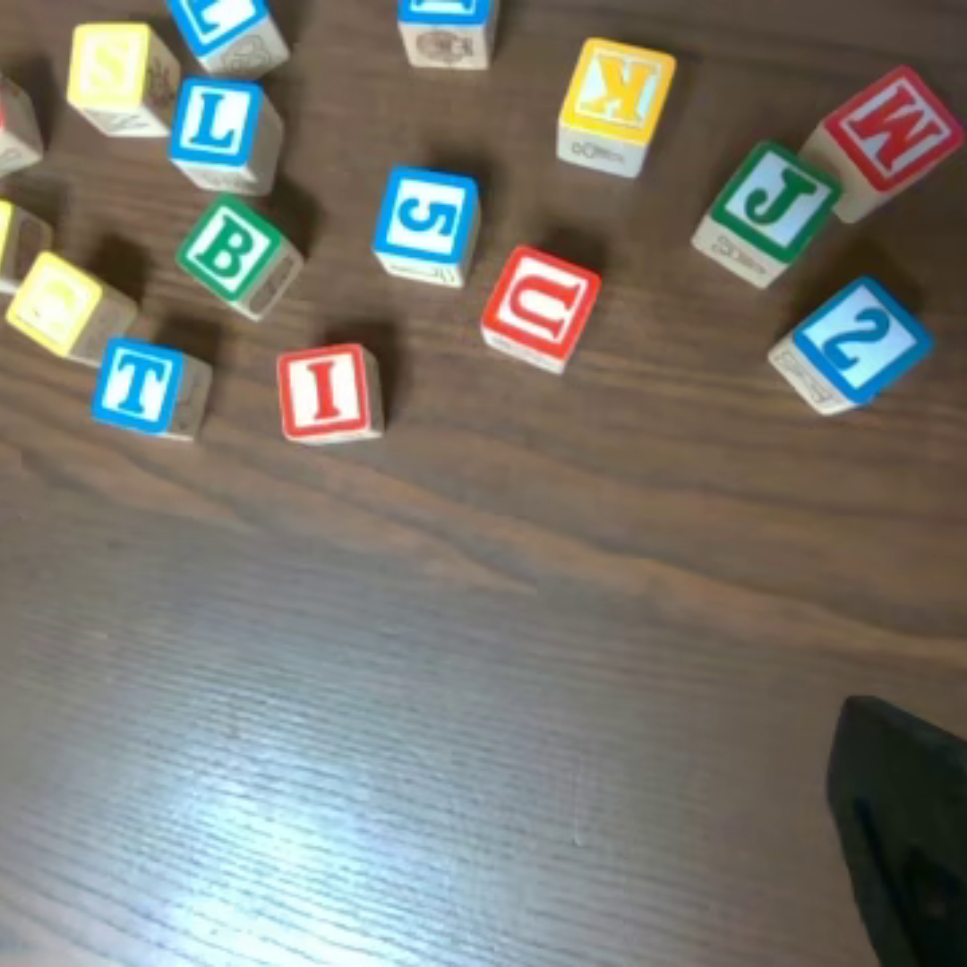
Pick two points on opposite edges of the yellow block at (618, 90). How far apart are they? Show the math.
Actual size: about 3.0 cm
Edge pixels: (572, 77), (662, 104)
Size in the image = sqrt((662 - 572)^2 + (104 - 77)^2) = 94 px
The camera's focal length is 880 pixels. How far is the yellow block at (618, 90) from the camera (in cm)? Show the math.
Distance = focal length * actual size / size in the image = 880 * 3.0 / 94 = 28.1 cm
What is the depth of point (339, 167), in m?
0.33
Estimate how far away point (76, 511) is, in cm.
34.4
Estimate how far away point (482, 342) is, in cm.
31.4
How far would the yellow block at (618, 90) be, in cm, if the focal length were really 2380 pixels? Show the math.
Distance = focal length * actual size / size in the image = 2380 * 3.0 / 94 = 76.0 cm
